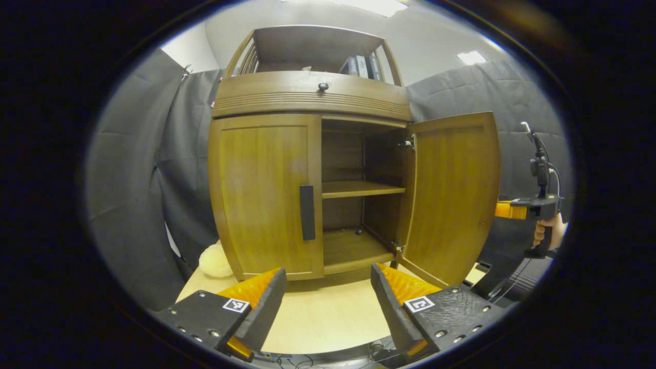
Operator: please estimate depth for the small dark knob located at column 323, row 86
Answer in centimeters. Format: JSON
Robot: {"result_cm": 35.4}
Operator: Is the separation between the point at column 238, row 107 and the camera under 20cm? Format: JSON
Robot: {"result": false}
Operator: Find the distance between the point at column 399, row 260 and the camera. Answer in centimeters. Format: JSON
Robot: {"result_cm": 50.7}
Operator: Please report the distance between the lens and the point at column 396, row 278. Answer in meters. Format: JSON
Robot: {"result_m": 0.112}
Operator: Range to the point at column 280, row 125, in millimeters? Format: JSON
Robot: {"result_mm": 358}
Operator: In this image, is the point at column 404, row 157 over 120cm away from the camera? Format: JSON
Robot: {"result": false}
